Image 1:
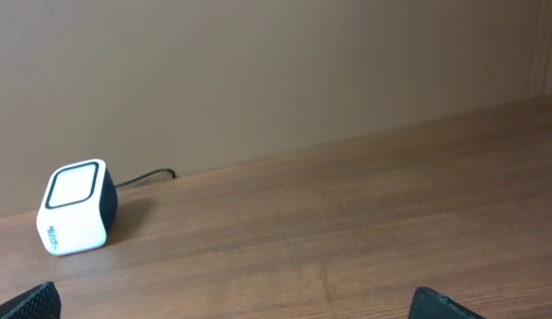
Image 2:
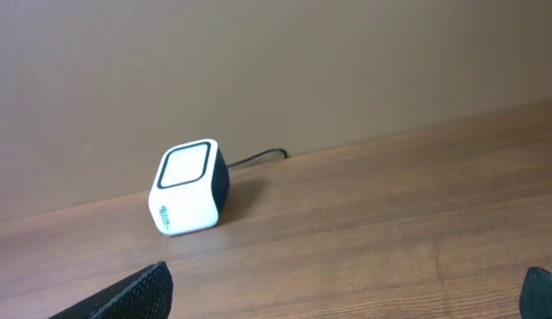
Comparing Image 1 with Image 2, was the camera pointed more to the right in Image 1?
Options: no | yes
yes
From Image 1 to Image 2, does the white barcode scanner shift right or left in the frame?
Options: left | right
right
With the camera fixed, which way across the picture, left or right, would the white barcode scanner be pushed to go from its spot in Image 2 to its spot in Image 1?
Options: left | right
left
